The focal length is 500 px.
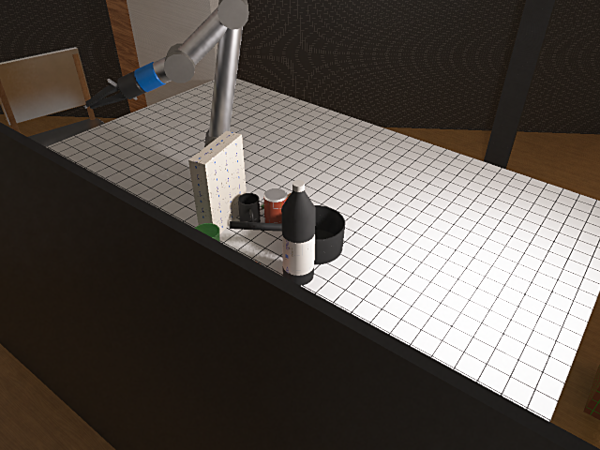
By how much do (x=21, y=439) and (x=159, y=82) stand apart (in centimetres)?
136.7

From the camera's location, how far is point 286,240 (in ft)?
4.27

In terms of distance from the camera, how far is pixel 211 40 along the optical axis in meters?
1.41

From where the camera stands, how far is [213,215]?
1.49 metres

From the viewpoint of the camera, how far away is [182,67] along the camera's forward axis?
1421 millimetres

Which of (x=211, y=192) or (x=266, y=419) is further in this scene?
(x=211, y=192)

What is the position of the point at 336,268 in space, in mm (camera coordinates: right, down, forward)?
(105, 127, 1441)

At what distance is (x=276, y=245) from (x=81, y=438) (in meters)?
1.05

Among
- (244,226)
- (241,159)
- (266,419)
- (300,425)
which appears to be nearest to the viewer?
(300,425)

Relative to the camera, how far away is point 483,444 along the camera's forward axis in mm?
532

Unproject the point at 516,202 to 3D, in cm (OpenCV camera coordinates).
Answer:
(75.9, -7.8, 170.8)

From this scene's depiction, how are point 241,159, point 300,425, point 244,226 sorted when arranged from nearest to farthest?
point 300,425 → point 244,226 → point 241,159

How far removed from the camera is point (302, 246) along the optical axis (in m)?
1.30

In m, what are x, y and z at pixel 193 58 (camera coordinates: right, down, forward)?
(-0.302, -0.473, 1.429)

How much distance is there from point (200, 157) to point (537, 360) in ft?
3.38

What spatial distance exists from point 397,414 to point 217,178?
995 millimetres

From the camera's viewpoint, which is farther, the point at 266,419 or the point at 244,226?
the point at 244,226

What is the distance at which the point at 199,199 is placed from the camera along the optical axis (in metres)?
1.47

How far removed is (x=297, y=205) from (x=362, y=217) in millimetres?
455

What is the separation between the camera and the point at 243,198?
1589mm

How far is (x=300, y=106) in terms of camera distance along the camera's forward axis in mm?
2315

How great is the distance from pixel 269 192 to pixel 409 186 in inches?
21.52
